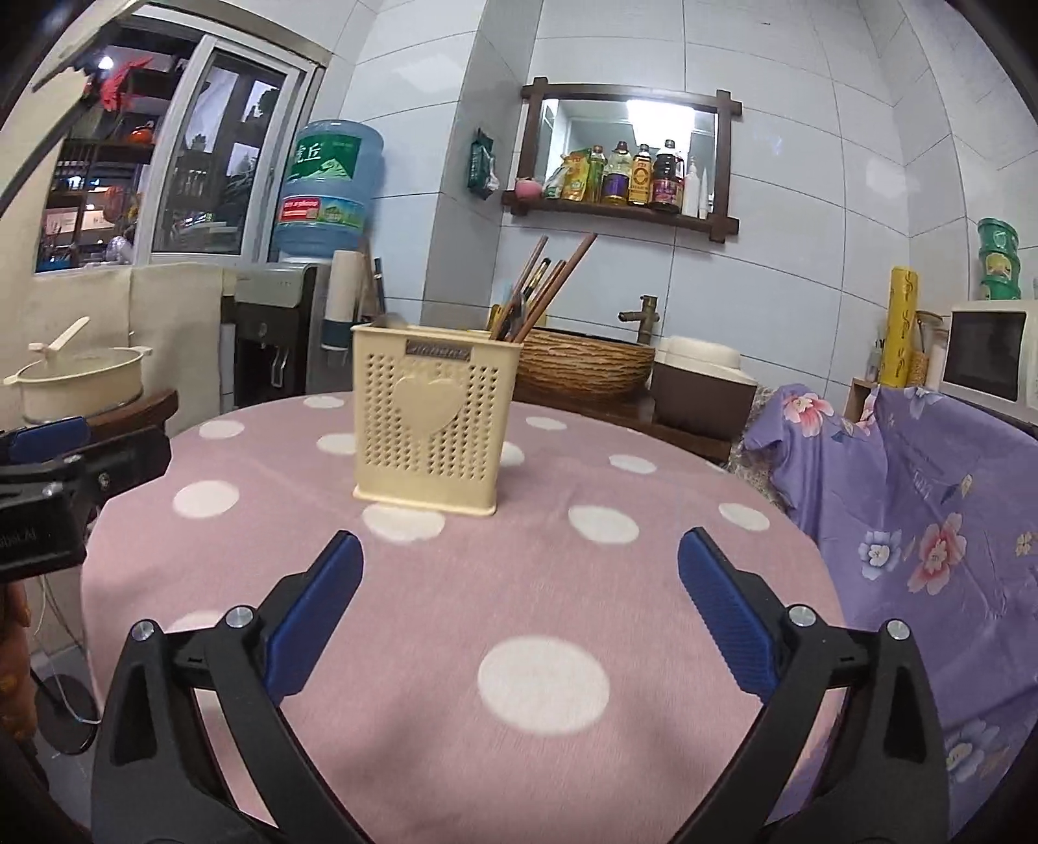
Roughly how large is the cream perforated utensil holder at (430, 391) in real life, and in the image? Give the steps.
True size: about 13.0 cm
Edges: (355, 407), (505, 427)
Size in pixels = sqrt((505 - 355)^2 + (427 - 407)^2) = 151 px
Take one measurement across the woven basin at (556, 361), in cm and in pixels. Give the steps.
True size: about 13.4 cm
Edges: (580, 395), (590, 336)
Size in pixels = sqrt((590 - 580)^2 + (395 - 336)^2) = 60 px
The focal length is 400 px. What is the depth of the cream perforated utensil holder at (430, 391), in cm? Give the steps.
Depth = focal length * true size / size in pixels = 400 * 13.0 / 151 = 34.4 cm
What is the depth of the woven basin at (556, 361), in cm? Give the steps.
Depth = focal length * true size / size in pixels = 400 * 13.4 / 60 = 89.3 cm
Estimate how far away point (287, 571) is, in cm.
22.5
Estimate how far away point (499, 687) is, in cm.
17.5
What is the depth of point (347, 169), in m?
0.801
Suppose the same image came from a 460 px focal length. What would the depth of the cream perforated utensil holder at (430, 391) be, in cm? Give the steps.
Depth = focal length * true size / size in pixels = 460 * 13.0 / 151 = 39.6 cm
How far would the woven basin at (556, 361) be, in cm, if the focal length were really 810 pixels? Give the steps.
Depth = focal length * true size / size in pixels = 810 * 13.4 / 60 = 180.9 cm
